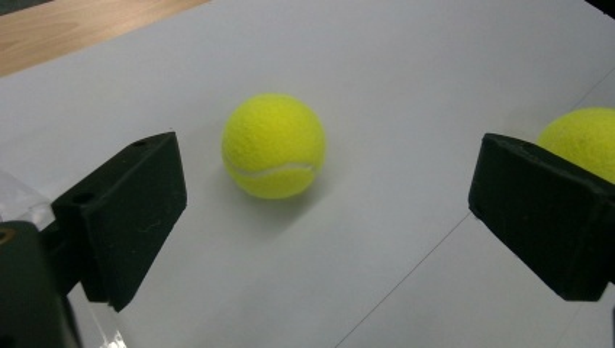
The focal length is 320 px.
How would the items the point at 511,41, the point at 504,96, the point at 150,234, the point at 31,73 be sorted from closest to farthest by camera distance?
the point at 150,234, the point at 31,73, the point at 504,96, the point at 511,41

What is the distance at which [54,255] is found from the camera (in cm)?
5.8

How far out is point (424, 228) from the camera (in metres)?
0.226

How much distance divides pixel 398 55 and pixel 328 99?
0.094 metres

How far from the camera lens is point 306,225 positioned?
21.5cm

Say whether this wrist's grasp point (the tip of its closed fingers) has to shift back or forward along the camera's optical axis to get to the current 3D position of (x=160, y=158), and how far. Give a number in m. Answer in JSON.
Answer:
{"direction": "back", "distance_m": 0.027}

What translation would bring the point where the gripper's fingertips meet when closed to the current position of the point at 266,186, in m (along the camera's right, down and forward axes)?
(-0.029, 0.012, 0.076)

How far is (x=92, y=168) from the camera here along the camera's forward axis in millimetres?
214

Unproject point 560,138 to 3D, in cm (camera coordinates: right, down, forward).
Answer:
(18.4, -2.6, 22.7)

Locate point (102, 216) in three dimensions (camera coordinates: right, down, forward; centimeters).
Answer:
(-4.0, 0.8, 6.1)

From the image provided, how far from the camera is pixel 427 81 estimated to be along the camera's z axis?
29.4cm

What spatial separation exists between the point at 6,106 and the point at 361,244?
0.275 metres

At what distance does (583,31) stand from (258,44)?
0.383 m

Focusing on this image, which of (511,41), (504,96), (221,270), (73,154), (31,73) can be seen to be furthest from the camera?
(511,41)

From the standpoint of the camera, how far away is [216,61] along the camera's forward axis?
0.893ft

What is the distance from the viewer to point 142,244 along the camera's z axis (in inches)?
2.88

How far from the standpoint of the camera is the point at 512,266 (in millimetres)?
223

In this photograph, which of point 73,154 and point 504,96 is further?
point 504,96

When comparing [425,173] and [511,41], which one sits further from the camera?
[511,41]

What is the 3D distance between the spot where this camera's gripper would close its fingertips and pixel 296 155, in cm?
7.0

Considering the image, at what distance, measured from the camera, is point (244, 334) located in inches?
7.12

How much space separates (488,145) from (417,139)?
182mm

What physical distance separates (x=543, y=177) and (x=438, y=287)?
0.161 meters

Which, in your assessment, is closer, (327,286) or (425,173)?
(327,286)

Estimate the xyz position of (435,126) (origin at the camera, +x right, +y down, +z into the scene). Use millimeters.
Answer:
(111, -41, 271)

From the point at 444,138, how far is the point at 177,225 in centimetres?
21.9

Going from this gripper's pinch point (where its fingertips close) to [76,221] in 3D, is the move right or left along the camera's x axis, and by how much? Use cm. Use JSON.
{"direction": "left", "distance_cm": 4.9}
